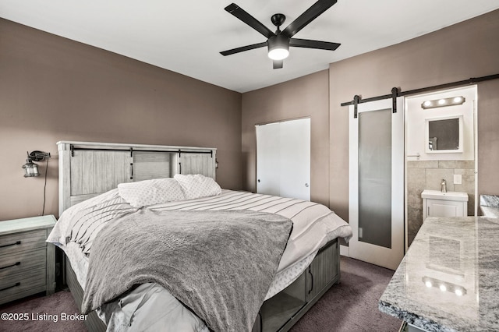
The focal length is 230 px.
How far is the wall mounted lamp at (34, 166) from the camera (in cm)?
249.8
